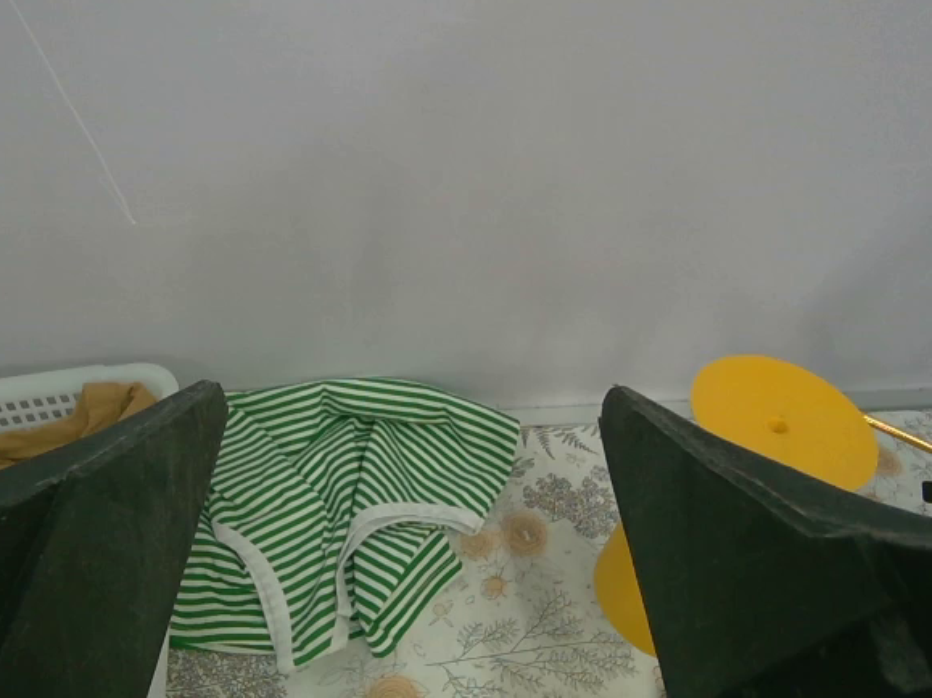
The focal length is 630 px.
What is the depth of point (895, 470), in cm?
58.2
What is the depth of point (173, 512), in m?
0.121
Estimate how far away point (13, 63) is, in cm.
36.2
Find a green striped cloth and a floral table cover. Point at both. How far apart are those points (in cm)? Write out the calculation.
Green striped cloth: pixel (322, 549), depth ≈ 49.0 cm
Floral table cover: pixel (519, 626), depth ≈ 47.7 cm
Offset across the image ≈ 16.2 cm
Depth offset = 49.0 − 47.7 = 1.3 cm
Distance = √(offset across the image² + depth offset²) = √(16.2² + 1.3²) = 16.3 cm
